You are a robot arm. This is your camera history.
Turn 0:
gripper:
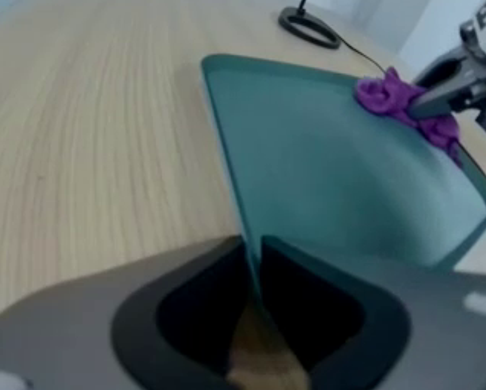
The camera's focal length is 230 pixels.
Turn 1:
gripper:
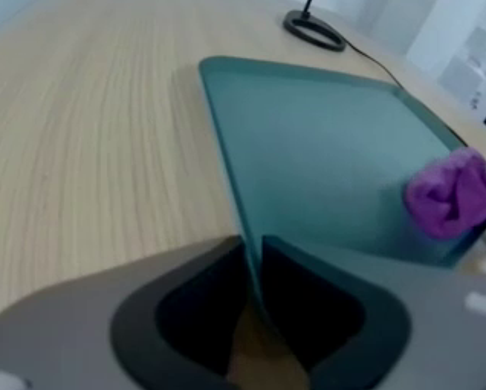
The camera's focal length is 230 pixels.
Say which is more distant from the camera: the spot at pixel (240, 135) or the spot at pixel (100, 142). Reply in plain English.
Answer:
Of the spot at pixel (240, 135) and the spot at pixel (100, 142), the one sitting further away is the spot at pixel (240, 135).
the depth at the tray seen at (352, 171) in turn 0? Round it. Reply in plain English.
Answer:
The tray seen at (352, 171) in turn 0 lies at roughly 18 cm from the camera.
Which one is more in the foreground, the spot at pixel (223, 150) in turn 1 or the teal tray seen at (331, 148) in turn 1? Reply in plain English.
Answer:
For the spot at pixel (223, 150) in turn 1 versus the teal tray seen at (331, 148) in turn 1, closer to the camera is the spot at pixel (223, 150) in turn 1.
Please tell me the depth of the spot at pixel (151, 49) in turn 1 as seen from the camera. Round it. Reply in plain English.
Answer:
Looking through the camera, the spot at pixel (151, 49) in turn 1 is about 20 cm away.
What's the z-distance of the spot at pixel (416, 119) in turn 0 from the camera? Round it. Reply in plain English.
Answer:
The spot at pixel (416, 119) in turn 0 lies at roughly 25 cm from the camera.
